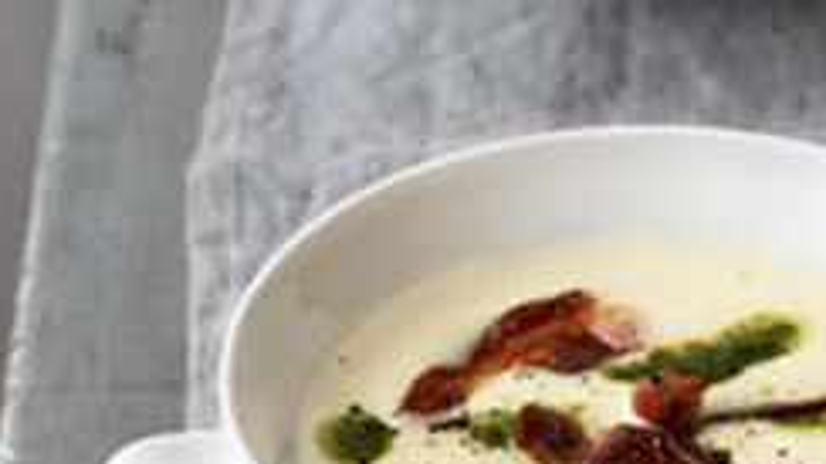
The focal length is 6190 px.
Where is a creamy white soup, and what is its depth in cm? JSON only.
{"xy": [641, 431], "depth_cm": 115.6}
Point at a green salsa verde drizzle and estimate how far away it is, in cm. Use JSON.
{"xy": [715, 350], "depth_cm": 118.5}
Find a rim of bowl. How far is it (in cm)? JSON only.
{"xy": [644, 130], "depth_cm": 121.9}
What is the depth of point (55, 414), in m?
1.25
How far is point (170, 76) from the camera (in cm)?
136.5
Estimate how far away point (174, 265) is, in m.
1.30
